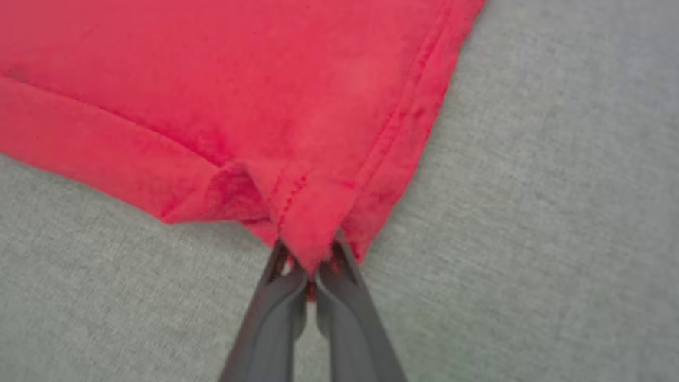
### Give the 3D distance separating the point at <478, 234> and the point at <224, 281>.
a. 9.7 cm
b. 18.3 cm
a.

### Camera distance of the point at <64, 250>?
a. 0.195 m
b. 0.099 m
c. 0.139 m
c.

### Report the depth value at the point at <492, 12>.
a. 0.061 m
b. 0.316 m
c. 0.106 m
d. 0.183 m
d.

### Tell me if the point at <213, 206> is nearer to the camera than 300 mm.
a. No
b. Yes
b.

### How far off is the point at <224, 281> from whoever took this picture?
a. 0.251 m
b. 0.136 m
b.

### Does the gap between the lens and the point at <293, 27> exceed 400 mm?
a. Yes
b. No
b.

